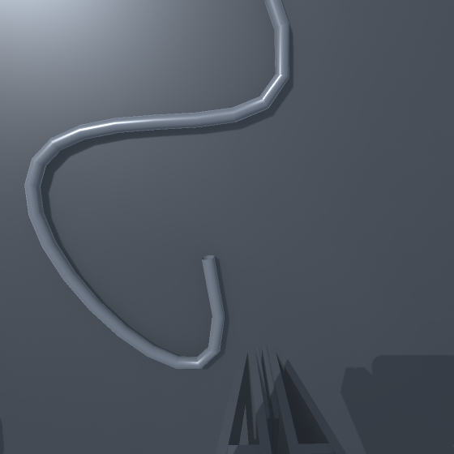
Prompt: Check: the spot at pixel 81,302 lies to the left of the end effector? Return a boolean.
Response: True

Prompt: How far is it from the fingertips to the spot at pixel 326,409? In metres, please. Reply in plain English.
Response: Close to 0.134m.

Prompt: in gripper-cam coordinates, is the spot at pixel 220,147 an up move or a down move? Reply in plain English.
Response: Up, as the camera sees it.

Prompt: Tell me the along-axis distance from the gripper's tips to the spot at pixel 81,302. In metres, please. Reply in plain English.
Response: It's 0.083m.

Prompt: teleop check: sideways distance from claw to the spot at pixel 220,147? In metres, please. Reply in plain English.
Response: Should be 0.008m to the left.

